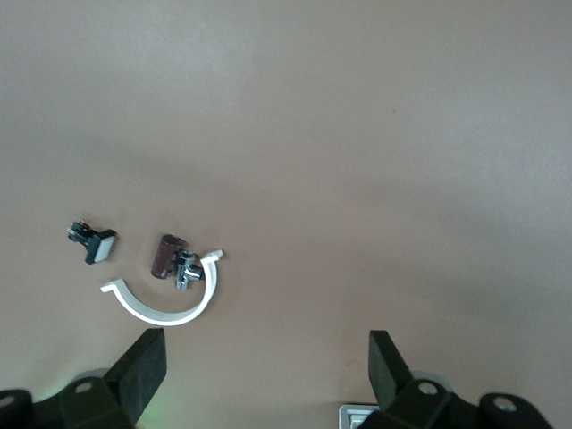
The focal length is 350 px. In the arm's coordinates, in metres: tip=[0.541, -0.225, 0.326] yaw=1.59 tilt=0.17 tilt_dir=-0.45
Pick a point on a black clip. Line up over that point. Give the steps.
Black clip: pixel (94, 243)
Spot straight below the gripper: (300, 205)
Gap right in the picture ≈ -0.296 m
Gap up in the picture ≈ -0.049 m
Picture right, in the arm's axes = (cos(yaw), sin(yaw)) = (cos(1.59), sin(1.59)) = (-0.019, 1.000)
Picture up, in the arm's axes = (-sin(yaw), cos(yaw)) = (-1.000, -0.019)
Move = gap right · picture right + gap up · picture up = -0.296 · (-0.019, 1.000) + (-0.049) · (-1.000, -0.019) = (0.055, -0.295) m
Target = tip + move = (0.541, -0.225) + (0.055, -0.295) = (0.596, -0.520) m
Length of the move = √(0.055² + (-0.295)²) = 0.300 m
Already lined up (within 0.02 m)? 0.300 ≥ 0.02, so no
